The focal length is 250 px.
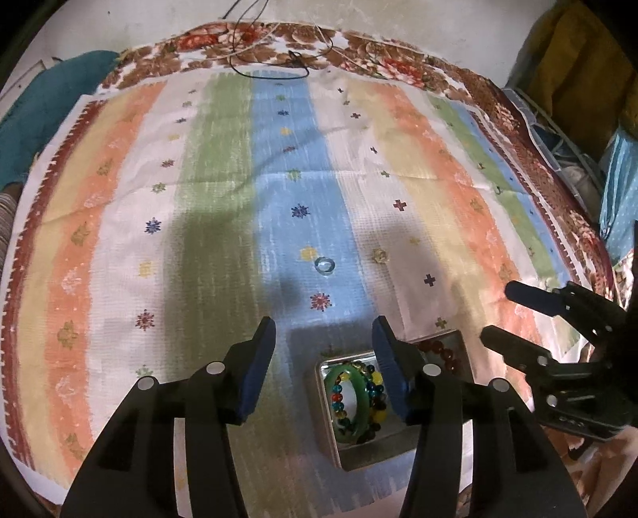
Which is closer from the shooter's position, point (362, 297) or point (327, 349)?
point (327, 349)

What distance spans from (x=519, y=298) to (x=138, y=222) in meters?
0.41

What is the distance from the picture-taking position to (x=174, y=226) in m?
0.25

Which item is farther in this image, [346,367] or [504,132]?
[504,132]

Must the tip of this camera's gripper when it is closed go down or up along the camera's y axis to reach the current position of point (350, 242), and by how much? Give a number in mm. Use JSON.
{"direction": "up", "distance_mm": 60}

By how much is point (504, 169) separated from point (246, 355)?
76.4 centimetres

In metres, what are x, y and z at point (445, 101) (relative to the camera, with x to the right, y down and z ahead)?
(0.406, -0.537, 0.608)

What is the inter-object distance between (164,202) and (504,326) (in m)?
0.51

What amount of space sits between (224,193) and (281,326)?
18.2 cm

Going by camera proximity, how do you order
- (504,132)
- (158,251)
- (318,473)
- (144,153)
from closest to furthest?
(318,473)
(158,251)
(144,153)
(504,132)

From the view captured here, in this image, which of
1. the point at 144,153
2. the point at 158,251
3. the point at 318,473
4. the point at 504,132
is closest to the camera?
the point at 318,473

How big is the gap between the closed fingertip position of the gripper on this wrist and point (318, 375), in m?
0.06

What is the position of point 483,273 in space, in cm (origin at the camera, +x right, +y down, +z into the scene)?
(25.0, 1.5, 32.3)

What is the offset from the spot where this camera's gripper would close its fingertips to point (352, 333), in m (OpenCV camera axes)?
(0.030, 0.038, 0.116)

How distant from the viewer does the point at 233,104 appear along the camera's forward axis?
1.216 feet

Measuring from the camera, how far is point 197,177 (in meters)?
0.29

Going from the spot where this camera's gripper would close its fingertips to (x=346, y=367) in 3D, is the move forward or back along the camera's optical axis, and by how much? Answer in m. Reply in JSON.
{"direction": "forward", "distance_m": 0.081}

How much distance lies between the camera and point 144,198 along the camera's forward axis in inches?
10.01

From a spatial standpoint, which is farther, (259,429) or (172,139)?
(172,139)

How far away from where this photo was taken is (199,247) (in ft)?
0.81

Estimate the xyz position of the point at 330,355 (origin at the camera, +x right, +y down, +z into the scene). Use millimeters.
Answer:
(7, 92, 232)

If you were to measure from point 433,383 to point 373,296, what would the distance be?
0.20m

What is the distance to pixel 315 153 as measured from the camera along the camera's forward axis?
345 millimetres

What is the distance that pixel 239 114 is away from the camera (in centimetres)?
36.0

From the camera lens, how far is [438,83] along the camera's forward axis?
2.077 feet

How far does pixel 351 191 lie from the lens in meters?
0.33

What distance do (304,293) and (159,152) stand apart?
315 millimetres
